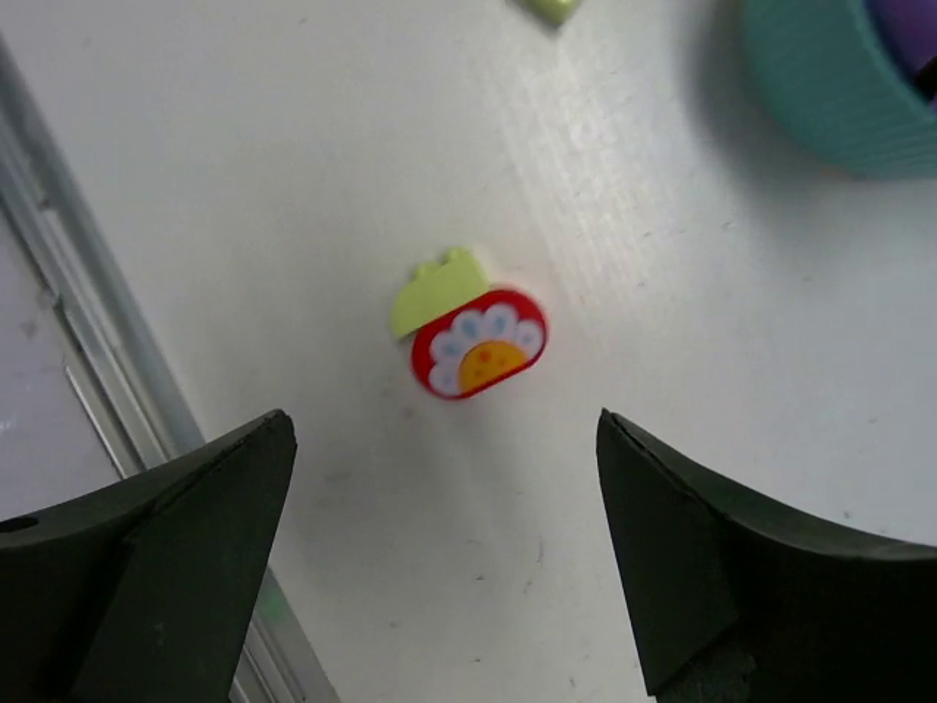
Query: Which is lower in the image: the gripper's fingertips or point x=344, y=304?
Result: the gripper's fingertips
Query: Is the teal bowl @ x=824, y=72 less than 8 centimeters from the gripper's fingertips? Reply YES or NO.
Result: NO
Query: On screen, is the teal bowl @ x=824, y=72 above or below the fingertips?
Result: above
